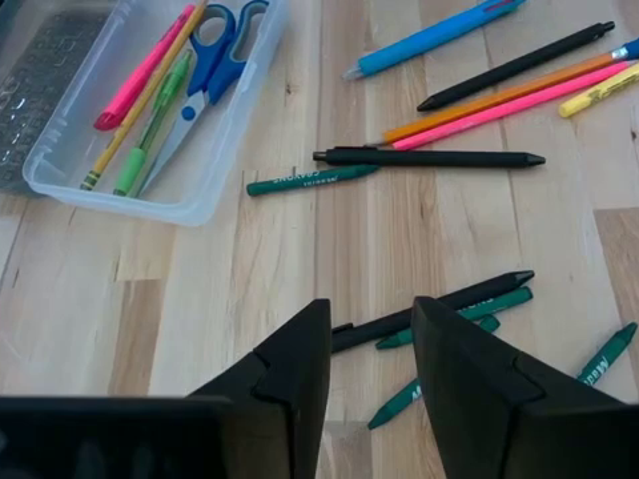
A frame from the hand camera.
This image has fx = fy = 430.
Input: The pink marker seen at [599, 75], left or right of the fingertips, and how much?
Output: 161 mm right
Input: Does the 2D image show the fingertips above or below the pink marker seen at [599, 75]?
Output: Below
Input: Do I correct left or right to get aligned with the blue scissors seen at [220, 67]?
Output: Left
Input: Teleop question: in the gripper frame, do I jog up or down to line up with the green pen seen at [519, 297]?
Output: Down
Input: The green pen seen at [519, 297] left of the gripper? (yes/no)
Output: No
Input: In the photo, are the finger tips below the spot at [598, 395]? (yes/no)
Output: No
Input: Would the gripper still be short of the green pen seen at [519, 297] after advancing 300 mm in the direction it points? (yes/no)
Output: No
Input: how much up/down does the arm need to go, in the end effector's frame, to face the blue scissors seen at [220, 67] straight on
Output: 70 mm up
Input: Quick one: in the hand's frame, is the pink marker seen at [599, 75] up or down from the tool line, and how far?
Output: 64 mm up
